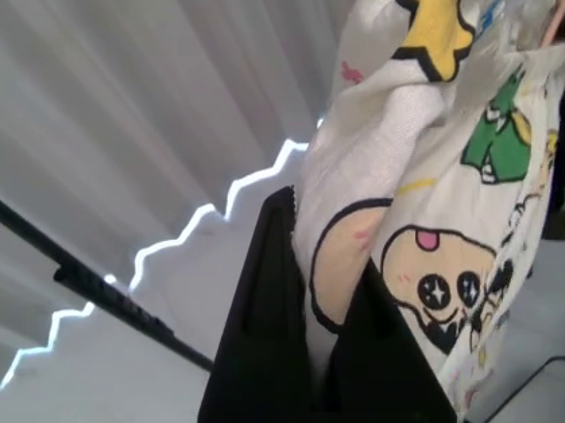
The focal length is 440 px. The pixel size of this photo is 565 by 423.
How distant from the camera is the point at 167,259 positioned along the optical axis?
151.8cm

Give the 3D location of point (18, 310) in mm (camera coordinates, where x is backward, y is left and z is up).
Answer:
(-1368, 852, -319)

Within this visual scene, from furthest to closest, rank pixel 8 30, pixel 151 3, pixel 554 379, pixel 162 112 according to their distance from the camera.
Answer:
pixel 162 112
pixel 151 3
pixel 8 30
pixel 554 379

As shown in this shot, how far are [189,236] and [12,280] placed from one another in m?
0.57

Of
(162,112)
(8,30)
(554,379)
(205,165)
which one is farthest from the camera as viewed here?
(205,165)

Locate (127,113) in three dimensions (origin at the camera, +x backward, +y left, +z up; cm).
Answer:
(-122.5, 44.0, 27.8)

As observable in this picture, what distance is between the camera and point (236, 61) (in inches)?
52.01

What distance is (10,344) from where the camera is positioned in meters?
1.41

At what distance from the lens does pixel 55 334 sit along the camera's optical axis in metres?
1.47

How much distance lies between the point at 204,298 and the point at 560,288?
961 mm

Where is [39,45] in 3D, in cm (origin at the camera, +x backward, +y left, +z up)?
(-100.2, 57.1, 39.3)

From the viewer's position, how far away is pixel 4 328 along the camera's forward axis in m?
1.36

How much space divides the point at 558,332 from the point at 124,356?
117.3 cm

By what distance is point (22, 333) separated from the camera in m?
1.41

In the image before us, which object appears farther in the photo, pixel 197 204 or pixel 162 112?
pixel 197 204

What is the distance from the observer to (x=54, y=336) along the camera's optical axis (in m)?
1.47

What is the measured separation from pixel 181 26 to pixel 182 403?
1028 millimetres

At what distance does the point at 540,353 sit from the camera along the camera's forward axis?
997mm

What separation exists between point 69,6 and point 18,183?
48.5 cm

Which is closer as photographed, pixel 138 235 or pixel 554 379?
pixel 554 379

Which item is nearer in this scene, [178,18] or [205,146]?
[178,18]

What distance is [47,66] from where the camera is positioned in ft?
3.41

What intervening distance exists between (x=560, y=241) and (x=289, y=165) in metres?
0.85
